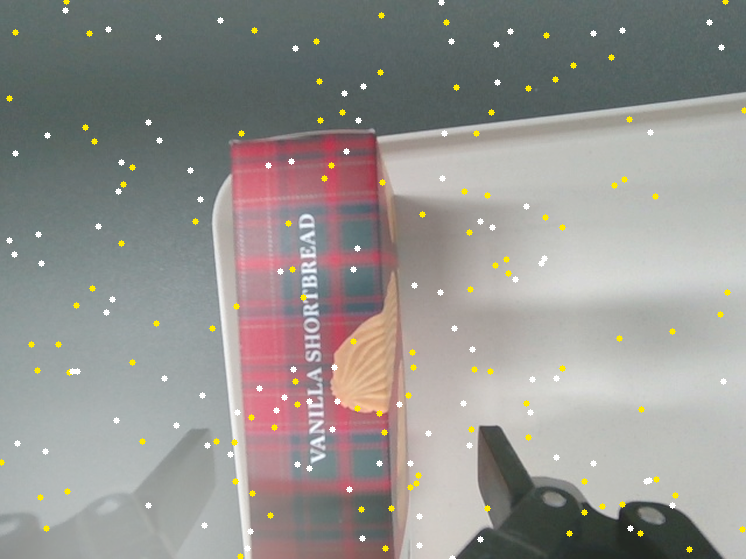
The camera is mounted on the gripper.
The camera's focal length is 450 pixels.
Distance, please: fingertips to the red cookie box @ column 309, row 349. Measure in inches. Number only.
2.1

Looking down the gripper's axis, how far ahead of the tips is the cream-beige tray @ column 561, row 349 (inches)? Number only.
2.0

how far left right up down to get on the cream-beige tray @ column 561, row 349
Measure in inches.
3.9 right, then 0.5 up

